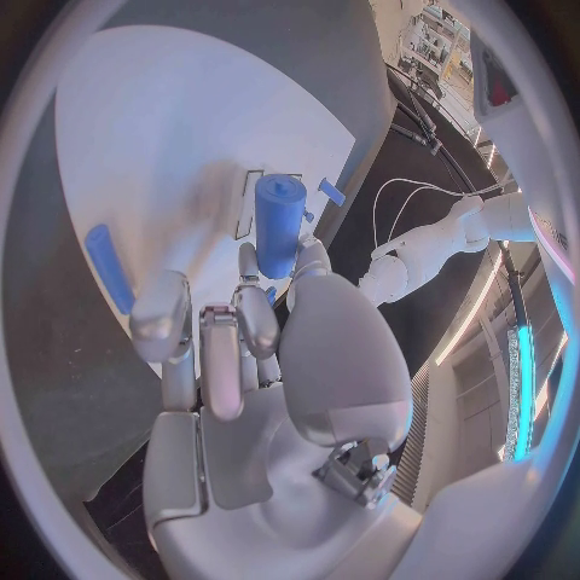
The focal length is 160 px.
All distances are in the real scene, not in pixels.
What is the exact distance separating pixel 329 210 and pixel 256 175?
1.075 ft

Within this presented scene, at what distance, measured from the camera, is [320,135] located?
16.8 cm

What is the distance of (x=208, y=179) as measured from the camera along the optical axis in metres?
0.098

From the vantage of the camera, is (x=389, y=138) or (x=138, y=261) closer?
(x=138, y=261)

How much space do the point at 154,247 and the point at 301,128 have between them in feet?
0.526

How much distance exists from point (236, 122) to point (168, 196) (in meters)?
0.060

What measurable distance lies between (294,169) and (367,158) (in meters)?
0.435

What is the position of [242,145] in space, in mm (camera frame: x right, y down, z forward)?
(-31, -86, 102)

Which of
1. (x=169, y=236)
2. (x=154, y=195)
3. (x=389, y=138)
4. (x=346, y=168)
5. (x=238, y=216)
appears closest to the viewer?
(x=154, y=195)

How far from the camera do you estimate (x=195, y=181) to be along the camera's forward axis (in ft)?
0.297

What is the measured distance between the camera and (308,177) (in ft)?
0.668

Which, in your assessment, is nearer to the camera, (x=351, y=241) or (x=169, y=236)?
(x=169, y=236)

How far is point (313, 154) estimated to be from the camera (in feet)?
0.597

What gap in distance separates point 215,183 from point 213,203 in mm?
14

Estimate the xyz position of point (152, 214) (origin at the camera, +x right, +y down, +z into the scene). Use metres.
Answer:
(-0.081, -0.037, 0.077)

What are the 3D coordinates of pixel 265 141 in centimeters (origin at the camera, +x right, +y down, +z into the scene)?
(-1.6, -9.9, 11.6)

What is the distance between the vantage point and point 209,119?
7.2cm

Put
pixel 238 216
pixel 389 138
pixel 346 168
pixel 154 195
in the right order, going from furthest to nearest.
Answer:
pixel 389 138
pixel 346 168
pixel 238 216
pixel 154 195

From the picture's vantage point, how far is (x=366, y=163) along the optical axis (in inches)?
17.97

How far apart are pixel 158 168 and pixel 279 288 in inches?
15.29

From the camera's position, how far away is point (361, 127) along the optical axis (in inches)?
9.79

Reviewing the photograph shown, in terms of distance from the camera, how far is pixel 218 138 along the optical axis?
8.4 centimetres

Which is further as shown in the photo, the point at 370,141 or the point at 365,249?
the point at 365,249
